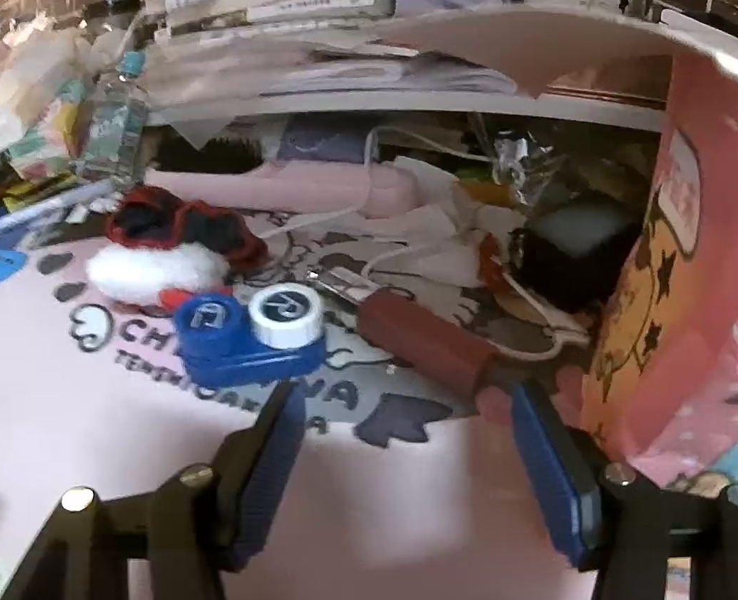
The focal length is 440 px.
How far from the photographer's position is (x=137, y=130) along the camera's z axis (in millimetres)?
303

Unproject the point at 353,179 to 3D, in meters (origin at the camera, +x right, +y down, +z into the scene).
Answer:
(-0.010, -0.075, 0.262)

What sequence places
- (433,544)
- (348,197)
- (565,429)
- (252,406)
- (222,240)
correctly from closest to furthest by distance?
(565,429), (433,544), (252,406), (222,240), (348,197)

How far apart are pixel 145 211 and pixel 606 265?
0.233 metres

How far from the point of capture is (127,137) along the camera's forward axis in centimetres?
29.6

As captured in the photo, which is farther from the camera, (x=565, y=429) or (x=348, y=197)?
(x=348, y=197)

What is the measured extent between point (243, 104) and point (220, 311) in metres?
0.184

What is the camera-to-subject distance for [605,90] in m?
0.232

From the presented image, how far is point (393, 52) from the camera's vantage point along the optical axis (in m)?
0.256

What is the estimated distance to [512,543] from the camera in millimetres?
119

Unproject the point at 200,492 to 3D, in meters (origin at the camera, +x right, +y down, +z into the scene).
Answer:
(-0.034, 0.038, 0.076)

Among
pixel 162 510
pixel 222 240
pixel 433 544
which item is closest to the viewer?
pixel 162 510

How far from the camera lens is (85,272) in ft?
0.729

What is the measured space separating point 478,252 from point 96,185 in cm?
28.9

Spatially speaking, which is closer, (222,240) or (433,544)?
(433,544)

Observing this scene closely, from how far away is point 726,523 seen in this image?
52 mm

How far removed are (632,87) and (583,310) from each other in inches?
6.32

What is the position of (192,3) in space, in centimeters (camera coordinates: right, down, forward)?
(-16.9, -26.4, 30.4)

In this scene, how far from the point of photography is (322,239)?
0.259m

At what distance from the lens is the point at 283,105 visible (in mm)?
275

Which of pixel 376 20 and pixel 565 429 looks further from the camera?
pixel 376 20

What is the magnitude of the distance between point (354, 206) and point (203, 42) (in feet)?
0.638

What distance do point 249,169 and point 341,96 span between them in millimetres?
77
